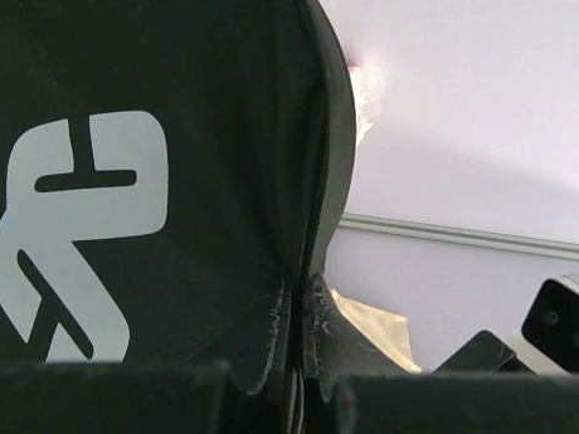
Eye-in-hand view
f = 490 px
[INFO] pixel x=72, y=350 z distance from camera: 19.7 cm.
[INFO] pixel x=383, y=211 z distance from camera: 106.0 cm.
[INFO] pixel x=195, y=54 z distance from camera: 14.7 cm.
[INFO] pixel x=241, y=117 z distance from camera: 14.6 cm.
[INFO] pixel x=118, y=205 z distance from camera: 18.3 cm.
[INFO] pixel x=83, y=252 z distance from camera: 19.2 cm.
